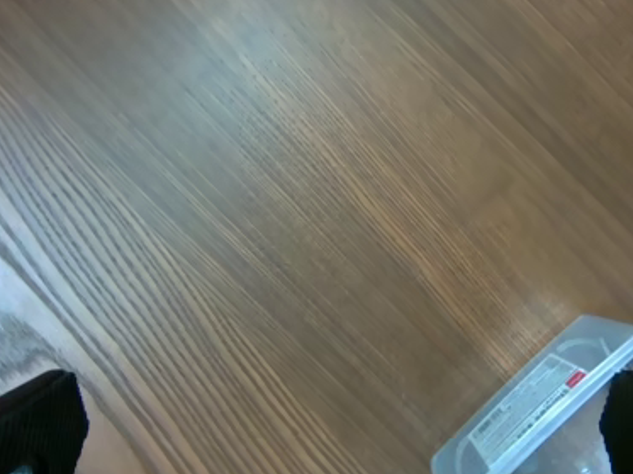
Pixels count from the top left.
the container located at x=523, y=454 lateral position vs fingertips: 10cm right
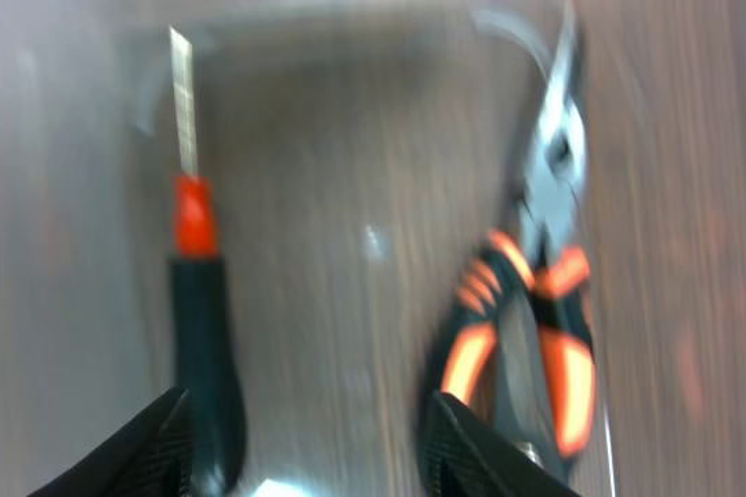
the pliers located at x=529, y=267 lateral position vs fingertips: 7cm right
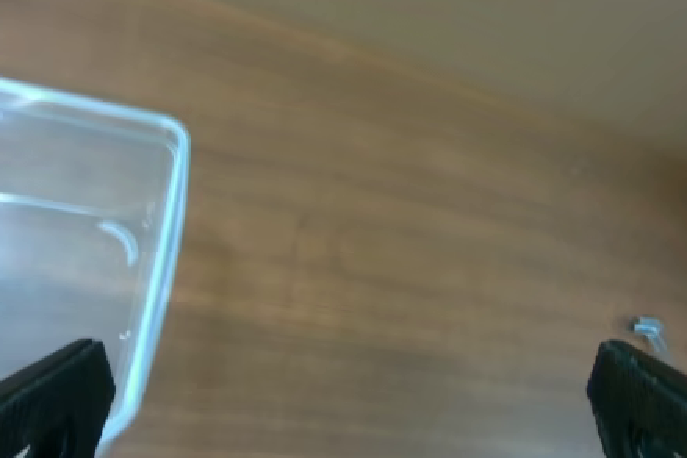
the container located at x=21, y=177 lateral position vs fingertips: 24cm left
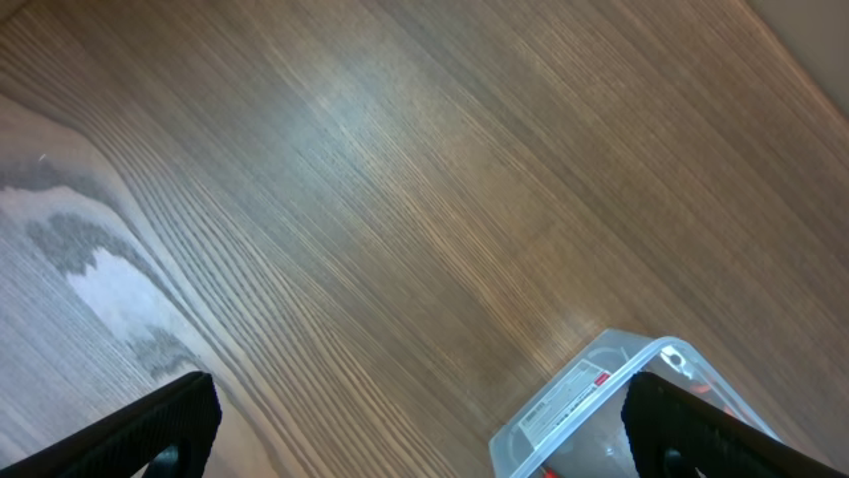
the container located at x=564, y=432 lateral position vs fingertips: 10cm right
